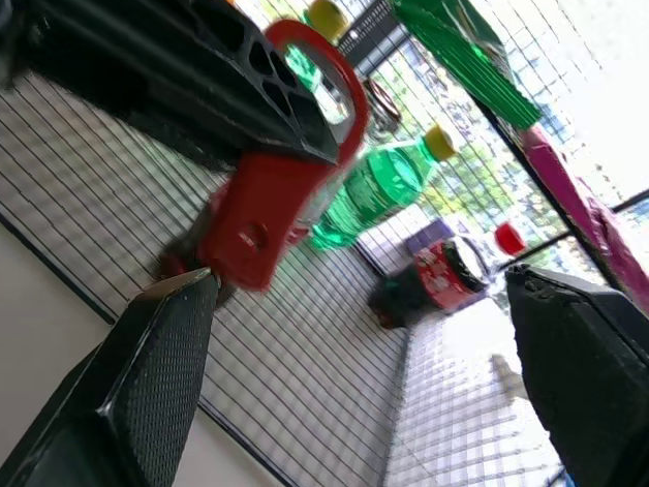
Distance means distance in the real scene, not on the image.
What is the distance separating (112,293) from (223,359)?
0.263 feet

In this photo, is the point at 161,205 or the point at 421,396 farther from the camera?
the point at 421,396

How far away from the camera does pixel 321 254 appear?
411 mm

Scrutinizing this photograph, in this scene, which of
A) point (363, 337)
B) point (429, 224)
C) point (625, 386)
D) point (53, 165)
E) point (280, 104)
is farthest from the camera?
point (429, 224)

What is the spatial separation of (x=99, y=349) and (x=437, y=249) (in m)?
0.343

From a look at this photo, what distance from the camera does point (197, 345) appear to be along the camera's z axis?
0.288 feet

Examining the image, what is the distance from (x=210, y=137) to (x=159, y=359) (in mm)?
49

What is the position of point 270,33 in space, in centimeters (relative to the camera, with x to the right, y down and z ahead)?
(-1.5, -5.9, 11.3)

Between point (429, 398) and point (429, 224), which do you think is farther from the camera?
point (429, 224)

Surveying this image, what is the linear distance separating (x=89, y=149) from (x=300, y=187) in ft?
0.744

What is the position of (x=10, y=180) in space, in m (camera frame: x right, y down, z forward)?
(-0.171, -0.035, 0.219)

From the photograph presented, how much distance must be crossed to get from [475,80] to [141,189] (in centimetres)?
22.9

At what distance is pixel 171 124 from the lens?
0.086 metres

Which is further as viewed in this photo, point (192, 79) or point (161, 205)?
point (161, 205)

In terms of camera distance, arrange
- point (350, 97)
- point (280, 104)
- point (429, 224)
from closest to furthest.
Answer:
point (280, 104), point (350, 97), point (429, 224)

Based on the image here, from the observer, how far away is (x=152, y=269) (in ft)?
0.849

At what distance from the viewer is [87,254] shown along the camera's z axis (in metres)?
0.230

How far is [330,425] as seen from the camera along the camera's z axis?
0.303 metres

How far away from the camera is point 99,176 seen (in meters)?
0.264

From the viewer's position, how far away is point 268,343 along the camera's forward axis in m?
0.300

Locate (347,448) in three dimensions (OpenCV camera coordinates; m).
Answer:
(0.018, 0.153, 0.303)

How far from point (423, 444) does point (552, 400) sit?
32.9 cm

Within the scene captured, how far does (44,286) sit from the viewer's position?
20.5 cm
